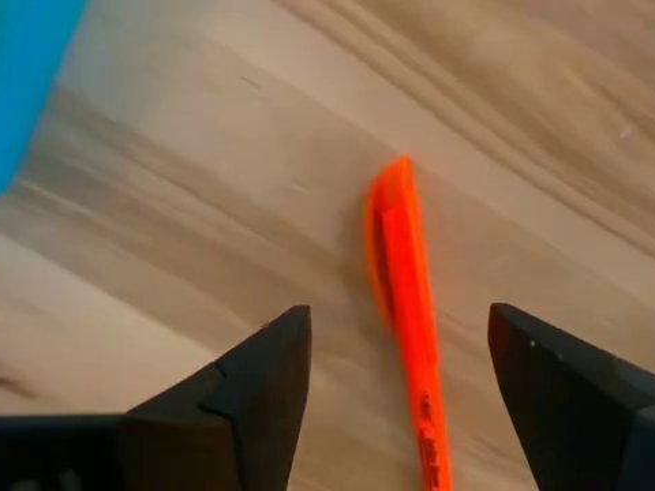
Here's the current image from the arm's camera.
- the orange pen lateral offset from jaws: left 0.1 inches
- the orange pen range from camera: 5.0 inches
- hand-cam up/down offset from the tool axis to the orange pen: up 0.6 inches
